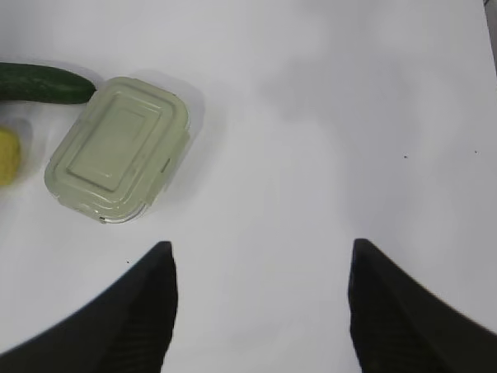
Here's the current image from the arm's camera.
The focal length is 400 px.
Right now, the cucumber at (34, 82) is 17.0 in from the gripper tips.
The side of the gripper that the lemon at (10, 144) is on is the left.
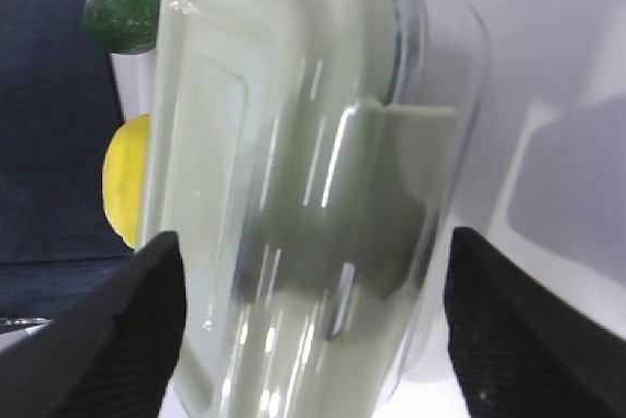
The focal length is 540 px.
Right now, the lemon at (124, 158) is 6.7 in from the gripper tips.
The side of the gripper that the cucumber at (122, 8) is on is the left.
